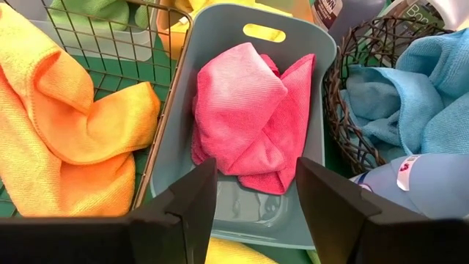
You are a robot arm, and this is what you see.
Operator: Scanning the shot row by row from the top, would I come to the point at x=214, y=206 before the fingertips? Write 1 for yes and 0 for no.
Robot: 0
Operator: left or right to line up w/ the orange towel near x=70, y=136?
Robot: left
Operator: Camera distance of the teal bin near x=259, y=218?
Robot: about 0.313 m
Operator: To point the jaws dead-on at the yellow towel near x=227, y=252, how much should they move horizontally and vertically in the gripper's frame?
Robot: 0.017 m left, 0.158 m down
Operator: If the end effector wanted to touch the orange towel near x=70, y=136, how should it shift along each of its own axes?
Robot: 0.200 m left, 0.045 m down, 0.159 m forward
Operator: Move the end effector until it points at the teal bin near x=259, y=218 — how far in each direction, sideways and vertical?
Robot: 0.024 m right, 0.160 m down
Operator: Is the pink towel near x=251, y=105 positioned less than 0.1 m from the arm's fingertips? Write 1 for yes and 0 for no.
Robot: 0
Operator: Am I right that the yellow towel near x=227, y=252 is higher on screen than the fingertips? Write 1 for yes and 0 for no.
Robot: 0
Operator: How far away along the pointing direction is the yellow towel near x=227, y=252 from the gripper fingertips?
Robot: about 0.102 m
